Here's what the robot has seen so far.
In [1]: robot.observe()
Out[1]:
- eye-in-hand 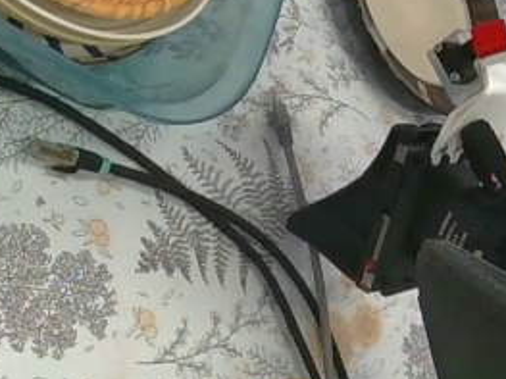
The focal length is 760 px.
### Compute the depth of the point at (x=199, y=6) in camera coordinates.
43.4 centimetres

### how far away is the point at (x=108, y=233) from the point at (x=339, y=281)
19.3 centimetres

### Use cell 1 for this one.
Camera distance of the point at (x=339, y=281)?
55.1 centimetres

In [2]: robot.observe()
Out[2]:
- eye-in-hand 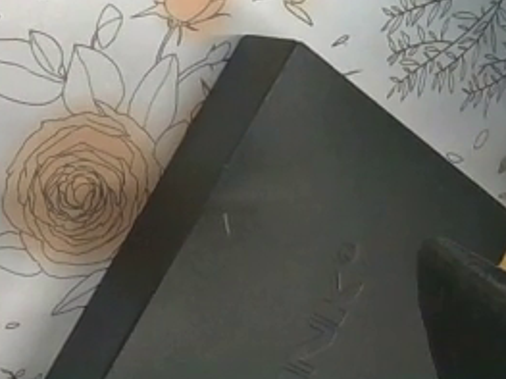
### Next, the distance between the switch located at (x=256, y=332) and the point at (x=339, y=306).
2.5 centimetres

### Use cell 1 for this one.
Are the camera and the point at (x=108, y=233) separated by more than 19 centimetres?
yes

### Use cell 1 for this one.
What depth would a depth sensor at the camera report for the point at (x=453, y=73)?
42.0 centimetres

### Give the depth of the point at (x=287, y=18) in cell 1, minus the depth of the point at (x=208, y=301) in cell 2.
40.1 centimetres

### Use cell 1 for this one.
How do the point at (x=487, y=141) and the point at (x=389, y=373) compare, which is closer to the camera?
the point at (x=487, y=141)

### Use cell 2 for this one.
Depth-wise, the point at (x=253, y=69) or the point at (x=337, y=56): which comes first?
the point at (x=253, y=69)

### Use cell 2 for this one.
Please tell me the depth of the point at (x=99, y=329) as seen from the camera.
17.7 centimetres

